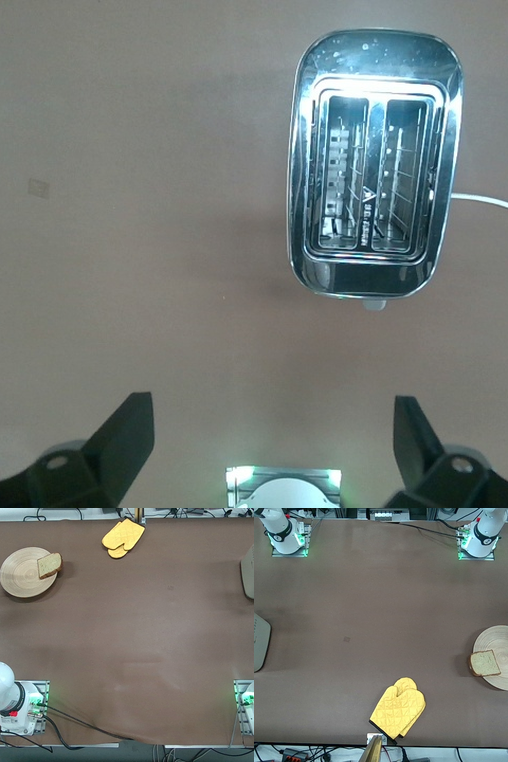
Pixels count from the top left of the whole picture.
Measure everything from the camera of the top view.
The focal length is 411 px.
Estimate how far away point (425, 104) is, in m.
0.369
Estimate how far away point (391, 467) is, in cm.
68.8
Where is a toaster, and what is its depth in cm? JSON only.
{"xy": [373, 206], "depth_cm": 39.1}
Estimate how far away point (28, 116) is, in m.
0.550
